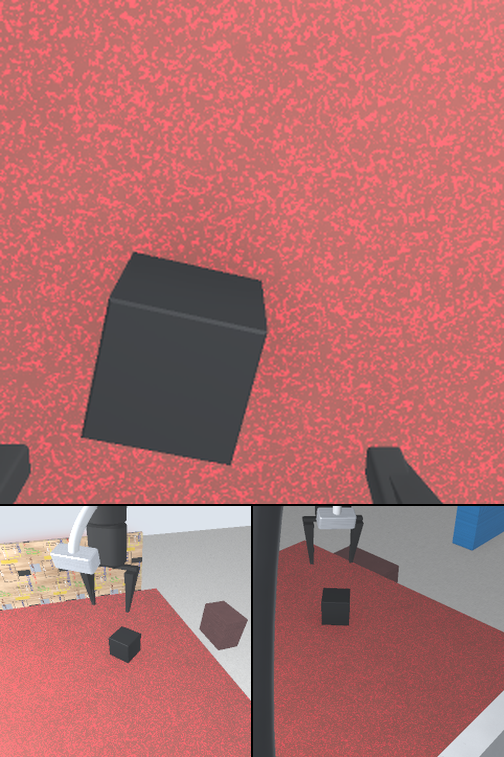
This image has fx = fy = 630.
1. Camera-to-point (331, 315) range?
A: 159 mm
B: 275 mm
B: 275 mm
2. Guess how far point (354, 138) is from the lens.
A: 365 mm
B: 176 mm
C: 253 mm
D: 122 mm
C: 253 mm
3. How far is the block at (176, 359) from me, looking through this camera?
A: 357 mm
B: 220 mm
B: 220 mm
4. what's the gap in depth from point (387, 50) to point (288, 398)
A: 28 mm
B: 43 mm
C: 19 mm
D: 65 mm
B: 43 mm
